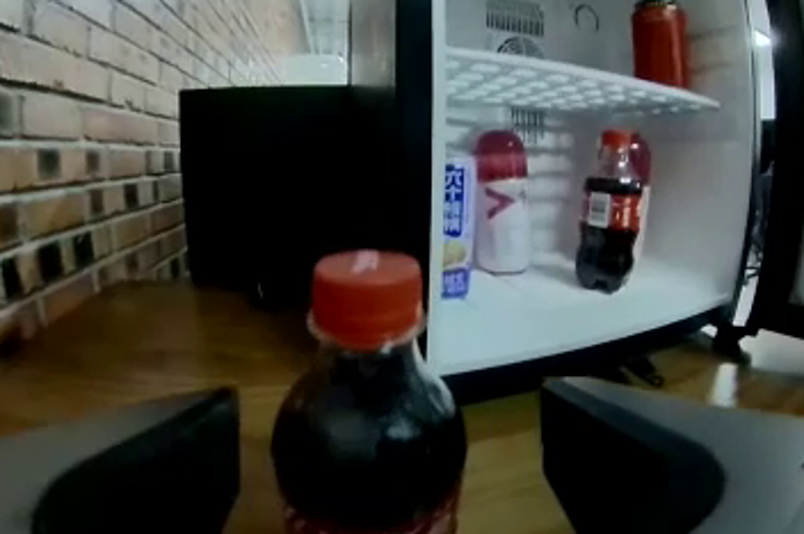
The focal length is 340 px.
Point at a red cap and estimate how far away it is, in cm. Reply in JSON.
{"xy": [364, 293], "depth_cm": 7.8}
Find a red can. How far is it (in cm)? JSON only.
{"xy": [658, 21], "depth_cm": 27.8}
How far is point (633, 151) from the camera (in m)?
0.328
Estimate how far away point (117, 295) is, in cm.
41.6
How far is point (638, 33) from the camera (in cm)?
30.1
